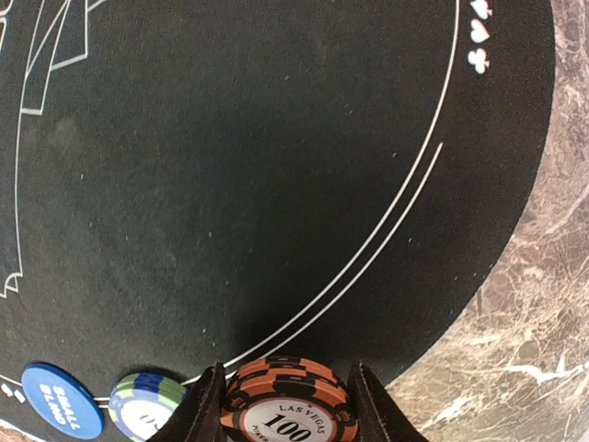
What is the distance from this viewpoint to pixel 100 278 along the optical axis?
0.321 ft

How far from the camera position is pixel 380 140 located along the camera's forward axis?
9.1 cm

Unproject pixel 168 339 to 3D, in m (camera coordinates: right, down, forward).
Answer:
(-0.043, 0.043, 0.104)

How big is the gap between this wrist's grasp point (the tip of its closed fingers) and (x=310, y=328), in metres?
0.020

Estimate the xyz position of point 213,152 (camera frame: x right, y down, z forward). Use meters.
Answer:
(-0.022, -0.020, 0.090)

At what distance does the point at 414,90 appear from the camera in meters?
0.088

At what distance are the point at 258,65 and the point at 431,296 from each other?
0.097 metres

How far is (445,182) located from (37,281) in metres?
0.157

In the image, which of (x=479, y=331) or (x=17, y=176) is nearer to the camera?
(x=17, y=176)

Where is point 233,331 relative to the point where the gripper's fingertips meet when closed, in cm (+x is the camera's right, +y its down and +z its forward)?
(-1.9, -1.4, 1.0)

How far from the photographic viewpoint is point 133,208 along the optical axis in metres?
0.093

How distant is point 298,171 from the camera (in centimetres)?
9.3

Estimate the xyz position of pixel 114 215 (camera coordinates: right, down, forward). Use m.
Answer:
(-0.056, -0.002, 0.093)

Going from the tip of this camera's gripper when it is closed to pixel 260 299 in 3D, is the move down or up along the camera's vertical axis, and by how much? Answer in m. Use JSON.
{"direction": "up", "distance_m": 0.026}

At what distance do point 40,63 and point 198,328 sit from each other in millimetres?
112

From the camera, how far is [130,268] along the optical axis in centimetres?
9.7

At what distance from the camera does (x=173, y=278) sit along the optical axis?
0.324 feet

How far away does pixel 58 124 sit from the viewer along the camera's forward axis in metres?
0.085

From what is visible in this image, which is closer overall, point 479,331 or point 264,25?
point 264,25

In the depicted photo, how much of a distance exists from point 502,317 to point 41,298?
19.5 cm

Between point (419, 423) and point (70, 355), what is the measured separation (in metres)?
0.164

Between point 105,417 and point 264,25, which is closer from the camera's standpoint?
point 264,25

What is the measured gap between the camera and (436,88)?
8.8 centimetres

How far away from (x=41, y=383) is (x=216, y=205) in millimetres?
126

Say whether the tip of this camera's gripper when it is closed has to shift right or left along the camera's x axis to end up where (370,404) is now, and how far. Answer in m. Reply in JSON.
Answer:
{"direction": "right", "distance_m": 0.020}
